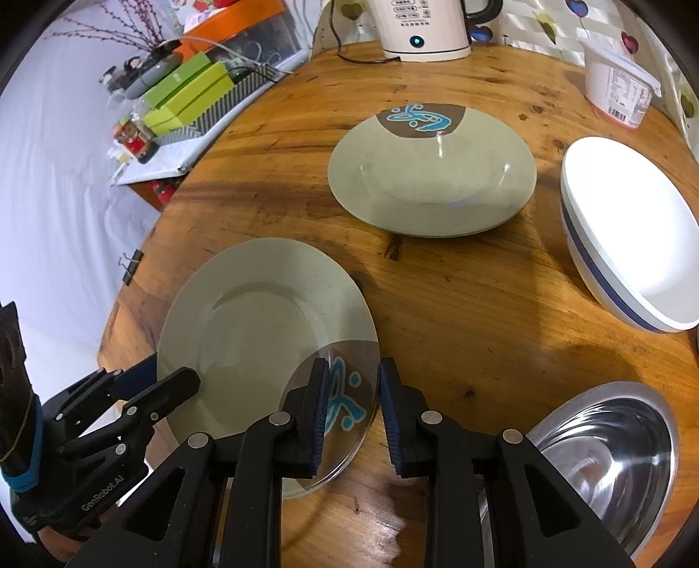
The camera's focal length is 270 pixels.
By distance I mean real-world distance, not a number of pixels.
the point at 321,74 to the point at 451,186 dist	36.0cm
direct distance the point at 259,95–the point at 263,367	56.1cm
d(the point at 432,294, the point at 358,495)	12.0cm
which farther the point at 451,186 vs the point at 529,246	The point at 451,186
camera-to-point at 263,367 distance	14.4cm
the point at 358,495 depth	11.5cm
